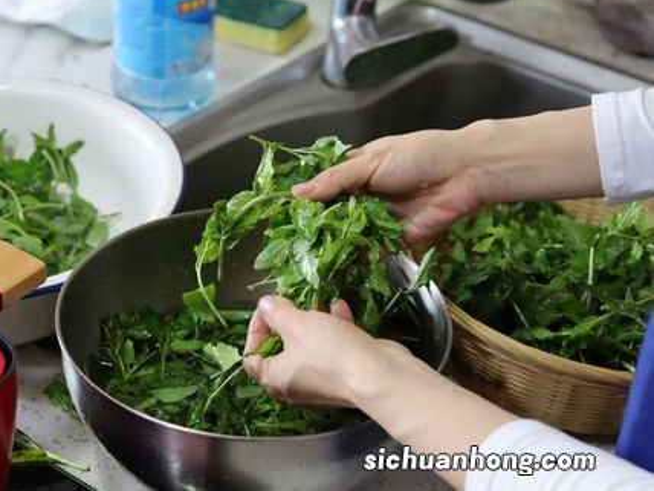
- check: width of the stainless steel bowl < 0.6 ft? True or false?
- False
- Wider than 1 ft? I mean the stainless steel sink basin at (384, 112). True or false?
- True
- I need to know which of the stainless steel sink basin at (384, 112) and the stainless steel bowl is farther from the camera. Tell me briefly.
- Looks like the stainless steel sink basin.
